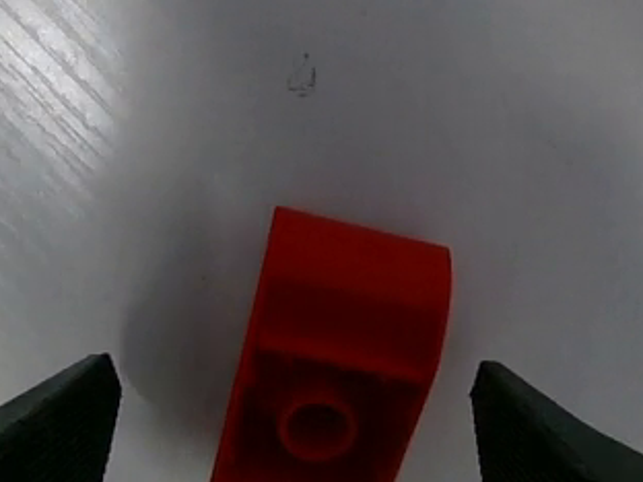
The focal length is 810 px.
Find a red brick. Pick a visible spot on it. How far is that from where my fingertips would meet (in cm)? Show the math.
Where the fingertips would meet: pixel (290, 373), depth ≈ 14.9 cm
Red brick: pixel (330, 371), depth ≈ 13.7 cm
Ahead = object depth − fingertip depth = 13.7 − 14.9 = -1.2 cm
Right of the fingertips ≈ 0.7 cm
Down from the fingertips ≈ -0.2 cm
Distance = √(ahead² + right² + down²) = √((-1.2)² + 0.7² + (-0.2)²) = 1.4 cm
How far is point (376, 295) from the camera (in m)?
0.131
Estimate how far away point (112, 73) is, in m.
0.132
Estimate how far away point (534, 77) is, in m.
0.133
